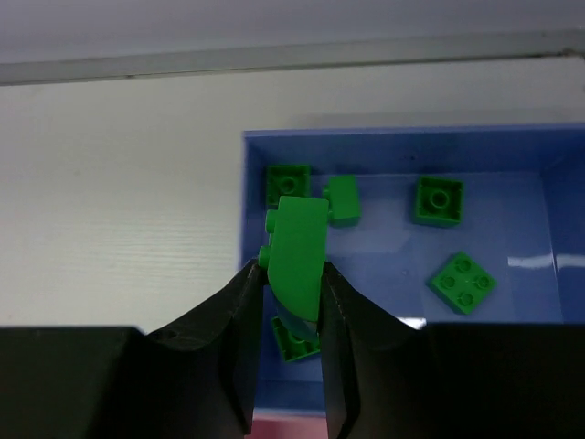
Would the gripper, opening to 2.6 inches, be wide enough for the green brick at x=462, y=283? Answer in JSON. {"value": true}
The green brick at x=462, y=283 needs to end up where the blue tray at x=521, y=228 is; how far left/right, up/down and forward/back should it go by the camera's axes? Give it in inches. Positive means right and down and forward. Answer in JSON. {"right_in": 2.2, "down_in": -1.5, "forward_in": 0.9}
